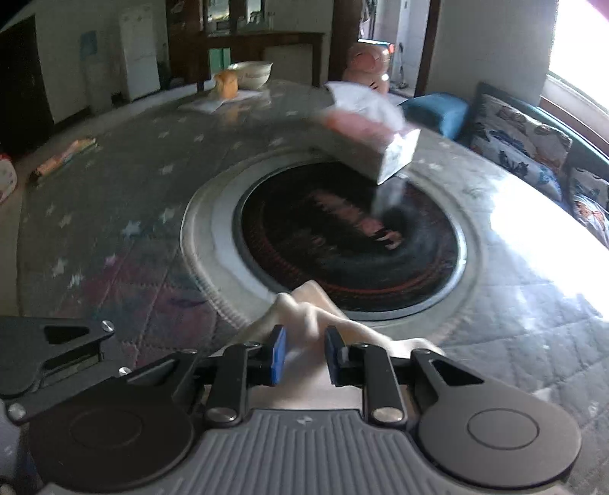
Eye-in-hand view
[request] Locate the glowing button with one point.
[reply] not found
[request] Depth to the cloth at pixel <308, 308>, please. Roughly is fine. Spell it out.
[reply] sixteen centimetres
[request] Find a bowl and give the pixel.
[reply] <252, 72>
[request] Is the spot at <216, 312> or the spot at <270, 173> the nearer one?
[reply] the spot at <216, 312>
